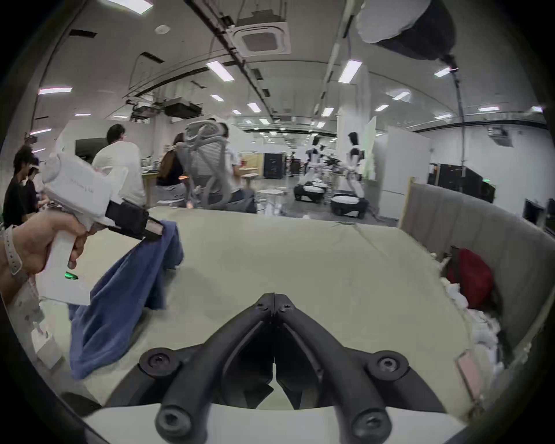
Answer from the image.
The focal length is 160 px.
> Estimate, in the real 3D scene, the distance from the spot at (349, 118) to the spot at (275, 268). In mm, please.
~6108 mm
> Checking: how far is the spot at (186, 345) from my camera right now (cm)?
~24.3 cm
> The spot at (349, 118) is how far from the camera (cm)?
~463.6 cm
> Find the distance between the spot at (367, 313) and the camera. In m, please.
~0.352 m
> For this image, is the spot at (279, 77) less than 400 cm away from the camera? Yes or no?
No
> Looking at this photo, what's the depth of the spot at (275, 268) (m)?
~0.543 m
